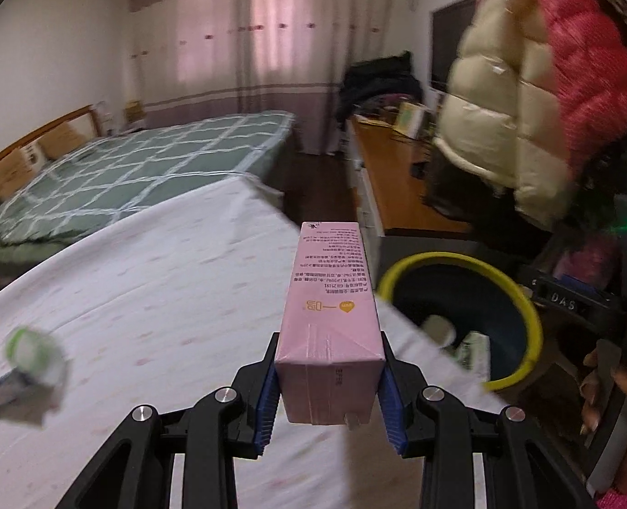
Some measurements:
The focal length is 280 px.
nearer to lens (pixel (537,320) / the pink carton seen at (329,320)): the pink carton seen at (329,320)
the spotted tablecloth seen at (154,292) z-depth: 27.8cm
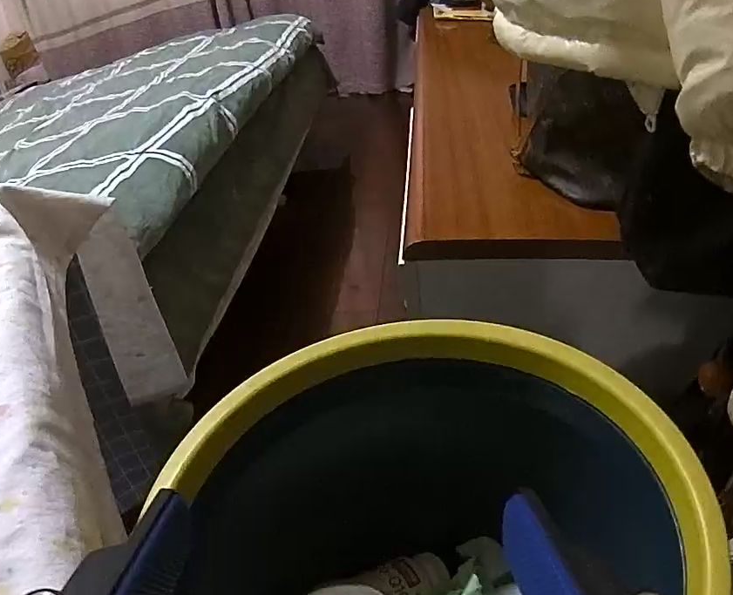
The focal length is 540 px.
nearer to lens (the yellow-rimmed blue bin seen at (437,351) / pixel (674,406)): the yellow-rimmed blue bin seen at (437,351)
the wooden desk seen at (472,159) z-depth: 70.2cm
